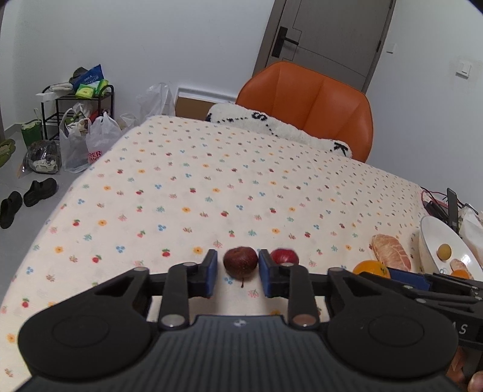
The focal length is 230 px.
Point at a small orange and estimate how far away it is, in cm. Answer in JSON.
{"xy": [374, 267], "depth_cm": 16.4}
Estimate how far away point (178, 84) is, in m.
1.388
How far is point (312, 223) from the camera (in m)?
0.241
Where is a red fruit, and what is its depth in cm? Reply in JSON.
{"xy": [280, 255], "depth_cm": 16.4}
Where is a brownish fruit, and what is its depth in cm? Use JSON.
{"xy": [240, 260], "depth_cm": 15.8}
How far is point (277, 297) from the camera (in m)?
0.160
